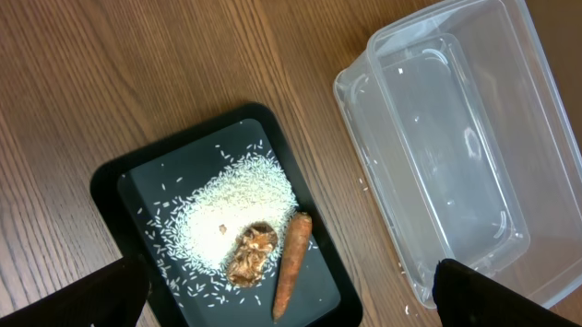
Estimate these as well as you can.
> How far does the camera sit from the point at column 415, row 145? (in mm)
Roughly 384 mm
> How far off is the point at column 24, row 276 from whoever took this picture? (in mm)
Roughly 289 mm
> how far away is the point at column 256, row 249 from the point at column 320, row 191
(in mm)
Roughly 100 mm
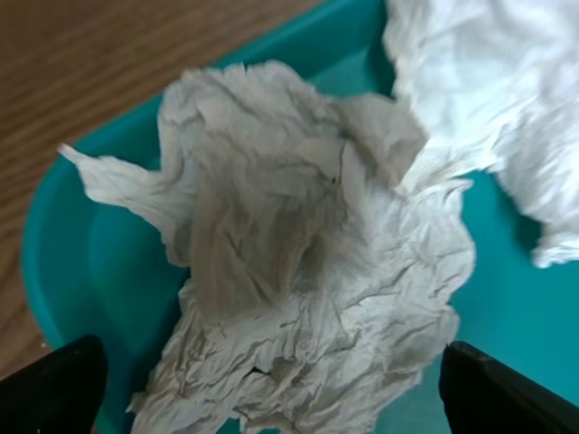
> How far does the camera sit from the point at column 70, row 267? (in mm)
Roughly 139 mm
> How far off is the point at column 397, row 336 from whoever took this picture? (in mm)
Roughly 138 mm
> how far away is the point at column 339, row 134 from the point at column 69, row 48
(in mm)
Roughly 102 mm
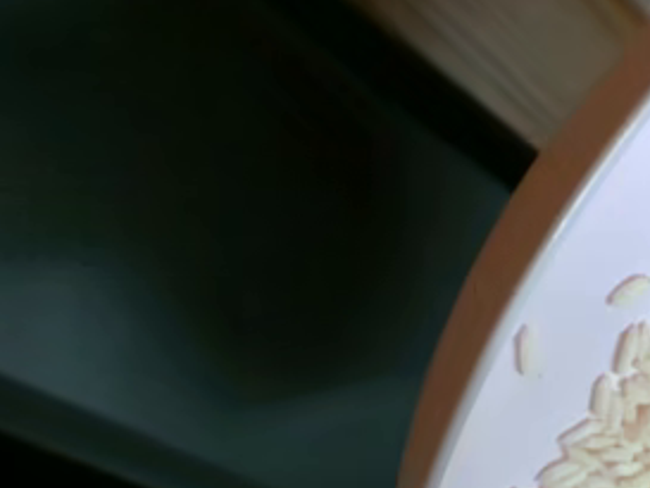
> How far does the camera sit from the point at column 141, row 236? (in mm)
Roughly 263 mm
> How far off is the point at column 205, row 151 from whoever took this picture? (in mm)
Roughly 262 mm
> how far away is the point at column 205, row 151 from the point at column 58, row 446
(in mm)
Roughly 114 mm
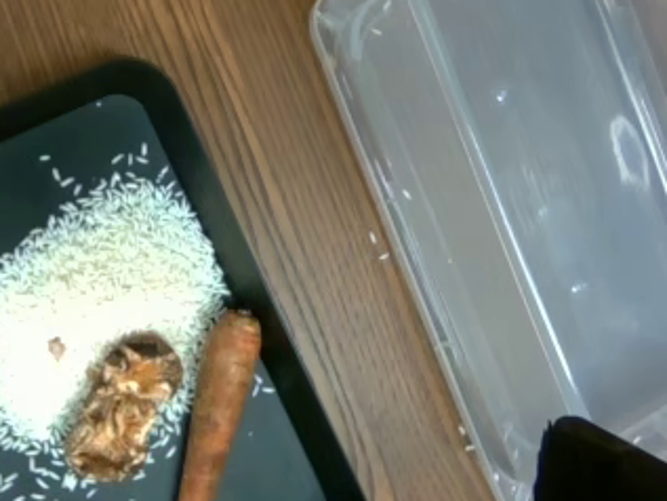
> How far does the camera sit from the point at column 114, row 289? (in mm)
Roughly 323 mm
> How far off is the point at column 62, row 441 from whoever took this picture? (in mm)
Roughly 317 mm
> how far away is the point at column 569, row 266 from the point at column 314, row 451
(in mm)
Roughly 182 mm
